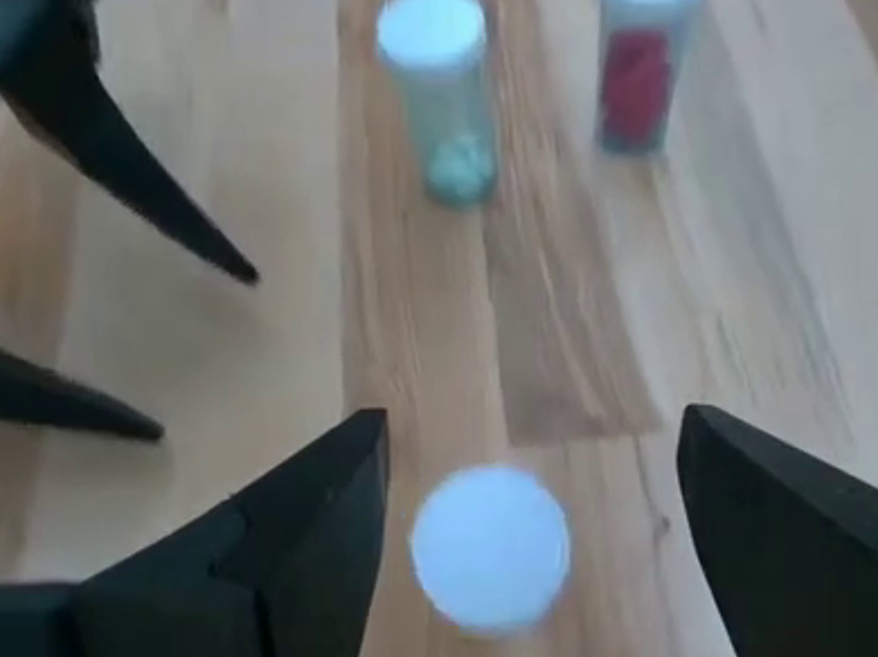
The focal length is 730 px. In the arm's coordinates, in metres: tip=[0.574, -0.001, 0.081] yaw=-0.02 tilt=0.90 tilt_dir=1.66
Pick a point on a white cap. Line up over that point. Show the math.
White cap: at (489, 547)
Spot straight below the gripper: (544, 477)
Offset right in the image ≈ -0.009 m
Offset up in the image ≈ -0.011 m
Image right, in the arm's axes = (cos(yaw), sin(yaw)) = (cos(-0.02), sin(-0.02)) = (1.000, -0.020)
Image up, in the arm's axes = (-sin(yaw), cos(yaw)) = (0.020, 1.000)
Move = offset right · image right + offset up · image up = -0.009 · (1.000, -0.020) + (-0.011) · (0.020, 1.000) = (-0.009, -0.011) m
Target = tip + move = (0.574, -0.001) + (-0.009, -0.011) = (0.565, -0.012) m
Distance to move = √((-0.009)² + (-0.011)²) = 0.014 m
Lined up to begin with (within 0.02 m)? 0.014 < 0.02, so yes
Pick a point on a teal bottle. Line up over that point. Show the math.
Teal bottle: at (440, 91)
Spot straight below the gripper: (544, 477)
Offset right in the image ≈ -0.020 m
Offset up in the image ≈ 0.100 m
Image right, in the arm's axes = (cos(yaw), sin(yaw)) = (cos(-0.02), sin(-0.02)) = (1.000, -0.020)
Image up, in the arm's axes = (-sin(yaw), cos(yaw)) = (0.020, 1.000)
Move = offset right · image right + offset up · image up = -0.020 · (1.000, -0.020) + 0.100 · (0.020, 1.000) = (-0.018, 0.100) m
Target = tip + move = (0.574, -0.001) + (-0.018, 0.100) = (0.556, 0.099) m
Distance to move = √((-0.018)² + 0.100²) = 0.102 m
Lined up to begin with (within 0.02 m)? 0.102 ≥ 0.02, so no
